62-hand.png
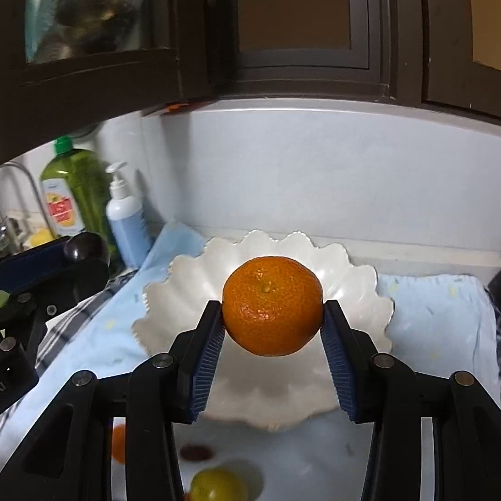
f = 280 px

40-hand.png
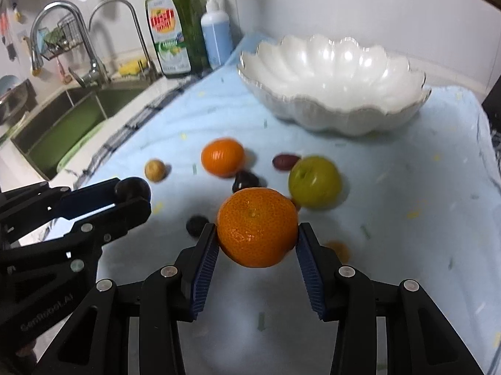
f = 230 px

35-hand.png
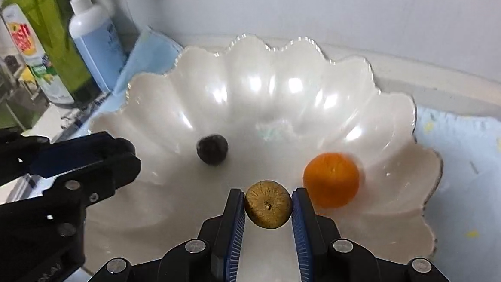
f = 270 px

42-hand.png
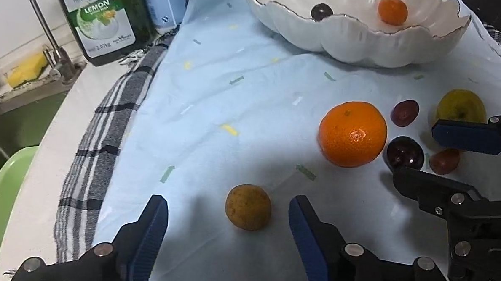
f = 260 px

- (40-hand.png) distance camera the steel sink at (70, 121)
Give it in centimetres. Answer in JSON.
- {"estimate_cm": 54.0}
